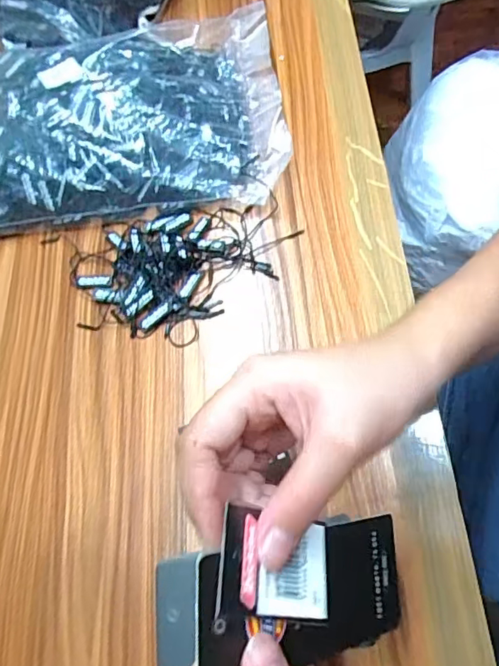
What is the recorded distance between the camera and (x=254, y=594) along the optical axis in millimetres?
191

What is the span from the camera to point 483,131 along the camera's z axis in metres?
0.907

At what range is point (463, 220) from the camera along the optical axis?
0.862m

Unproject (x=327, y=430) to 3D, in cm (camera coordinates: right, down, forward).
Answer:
(3.1, 3.8, 20.0)

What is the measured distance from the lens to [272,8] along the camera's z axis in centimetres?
48.1

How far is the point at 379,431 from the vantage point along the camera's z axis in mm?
205

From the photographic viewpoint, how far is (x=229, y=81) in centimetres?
41.7

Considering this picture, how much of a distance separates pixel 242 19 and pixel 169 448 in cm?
36.7

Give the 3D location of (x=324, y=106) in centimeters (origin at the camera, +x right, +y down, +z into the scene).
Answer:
(6.6, -19.9, 42.7)

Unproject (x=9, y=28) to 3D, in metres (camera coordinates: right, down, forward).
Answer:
(-0.223, -0.284, 0.464)

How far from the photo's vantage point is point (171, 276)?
14.48 inches

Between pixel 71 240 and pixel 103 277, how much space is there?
0.046 m

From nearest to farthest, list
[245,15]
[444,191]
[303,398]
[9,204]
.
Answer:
[303,398]
[9,204]
[245,15]
[444,191]

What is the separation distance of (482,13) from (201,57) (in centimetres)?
181.3

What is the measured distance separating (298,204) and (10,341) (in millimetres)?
235

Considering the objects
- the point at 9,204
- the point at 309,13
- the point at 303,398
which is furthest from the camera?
the point at 309,13

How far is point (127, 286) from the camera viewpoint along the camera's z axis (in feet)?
1.207

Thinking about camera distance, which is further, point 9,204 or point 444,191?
point 444,191

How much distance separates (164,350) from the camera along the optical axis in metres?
0.356

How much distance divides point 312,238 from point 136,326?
0.145 m

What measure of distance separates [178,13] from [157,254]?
0.300 metres

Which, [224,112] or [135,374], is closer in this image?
[135,374]

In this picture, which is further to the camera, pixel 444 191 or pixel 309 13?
pixel 444 191
